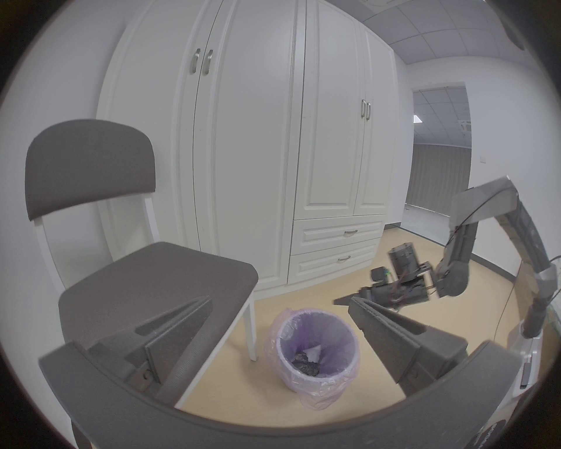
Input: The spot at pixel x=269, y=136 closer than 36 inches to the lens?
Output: Yes
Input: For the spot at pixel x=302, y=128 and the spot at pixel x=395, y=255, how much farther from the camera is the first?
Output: Approximately 11.9 inches
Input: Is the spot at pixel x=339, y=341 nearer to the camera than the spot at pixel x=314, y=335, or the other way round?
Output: The spot at pixel x=339, y=341
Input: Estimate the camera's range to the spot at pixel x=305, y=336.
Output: Approximately 17.2 inches
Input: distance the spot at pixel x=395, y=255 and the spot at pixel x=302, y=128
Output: Approximately 21.9 inches
